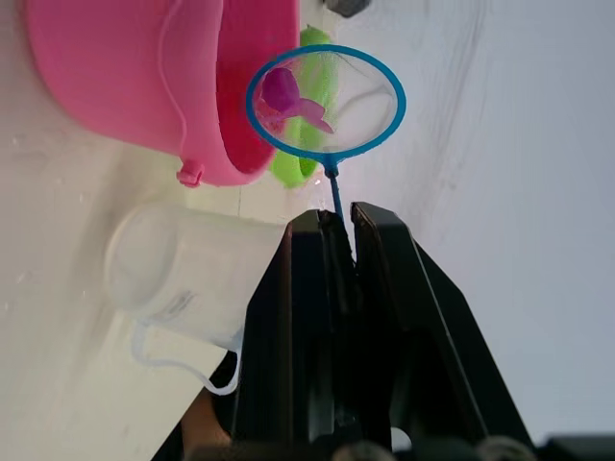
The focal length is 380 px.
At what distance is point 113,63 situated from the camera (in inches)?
5.86

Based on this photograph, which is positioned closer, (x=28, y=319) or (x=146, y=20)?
(x=146, y=20)

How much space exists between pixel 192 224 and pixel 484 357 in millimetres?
219

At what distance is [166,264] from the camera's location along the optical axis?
0.244m

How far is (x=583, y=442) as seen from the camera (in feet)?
0.205

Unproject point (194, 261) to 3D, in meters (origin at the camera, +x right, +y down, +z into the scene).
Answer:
(-0.072, 0.022, 0.241)

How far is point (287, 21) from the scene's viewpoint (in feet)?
0.684

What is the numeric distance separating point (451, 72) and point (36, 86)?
2.360 feet

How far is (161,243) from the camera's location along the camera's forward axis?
0.815 feet

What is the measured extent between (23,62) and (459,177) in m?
0.759

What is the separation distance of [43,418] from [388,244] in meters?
0.266

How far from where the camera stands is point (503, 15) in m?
0.658

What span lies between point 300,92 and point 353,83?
27 mm

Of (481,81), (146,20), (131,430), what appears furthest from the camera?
(481,81)

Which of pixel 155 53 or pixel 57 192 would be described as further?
pixel 57 192

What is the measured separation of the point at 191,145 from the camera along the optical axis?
165 millimetres

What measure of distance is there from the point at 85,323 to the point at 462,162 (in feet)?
2.378

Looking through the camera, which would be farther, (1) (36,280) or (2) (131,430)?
(2) (131,430)

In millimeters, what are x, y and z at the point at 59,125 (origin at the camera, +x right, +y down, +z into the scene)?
(-123, -50, 184)

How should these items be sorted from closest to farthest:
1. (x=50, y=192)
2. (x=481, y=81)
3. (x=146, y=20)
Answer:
(x=146, y=20) < (x=50, y=192) < (x=481, y=81)

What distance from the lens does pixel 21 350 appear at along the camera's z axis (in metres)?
0.204

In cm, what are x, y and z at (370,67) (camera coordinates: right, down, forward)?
(3.0, -7.7, 18.1)

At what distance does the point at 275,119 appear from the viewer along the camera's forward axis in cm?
16.6
